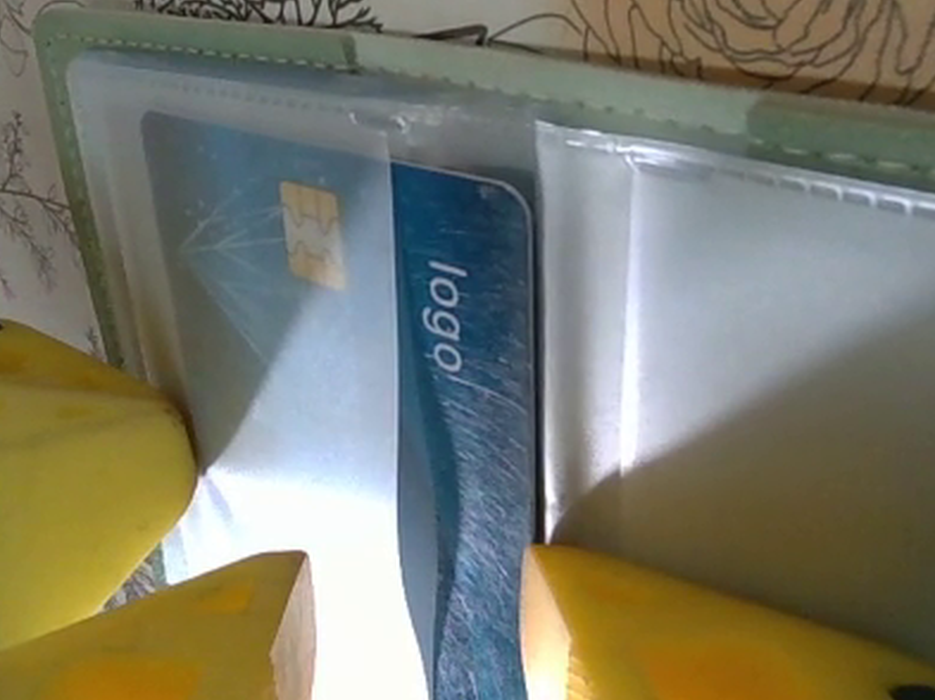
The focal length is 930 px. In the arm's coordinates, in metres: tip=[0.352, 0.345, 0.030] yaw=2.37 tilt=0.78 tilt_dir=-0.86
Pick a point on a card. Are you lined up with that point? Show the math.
Card: at (462, 384)
Where the gripper would land if it went straight down: (474, 550)
Gap right in the image ~ -0.001 m
Gap up in the image ~ 0.020 m
Image right, in the arm's axes = (cos(yaw), sin(yaw)) = (cos(2.37), sin(2.37)) = (-0.717, 0.697)
Image up, in the arm's axes = (-sin(yaw), cos(yaw)) = (-0.697, -0.717)
Move = gap right * image right + gap up * image up = -0.001 * (-0.717, 0.697) + 0.020 * (-0.697, -0.717) = (-0.013, -0.015) m
Goal = tip + move = (0.352, 0.345) + (-0.013, -0.015) = (0.339, 0.330) m
Distance to move = sqrt((-0.013)**2 + (-0.015)**2) = 0.01985 m
Lined up (within 0.02 m)? 0.01985 < 0.02, so yes
